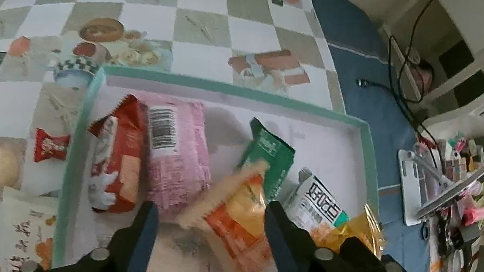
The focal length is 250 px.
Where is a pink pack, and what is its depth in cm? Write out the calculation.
Location: (176, 161)
Opposite edges: (149, 157), (207, 149)
Apparent span = sqrt((207 - 149)^2 + (157 - 149)^2) = 59 px
True span ≈ 4.5 cm
Distance from the camera = focal length * true span / apparent span = 250 * 4.5 / 59 = 19.1 cm
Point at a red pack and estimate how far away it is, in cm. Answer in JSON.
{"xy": [122, 165], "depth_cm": 15.9}
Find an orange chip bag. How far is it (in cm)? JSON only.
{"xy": [239, 226], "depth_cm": 15.0}
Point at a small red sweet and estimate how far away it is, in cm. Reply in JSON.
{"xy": [51, 145], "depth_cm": 17.5}
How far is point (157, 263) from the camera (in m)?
0.148
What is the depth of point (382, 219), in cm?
24.9
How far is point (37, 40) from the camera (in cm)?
21.7
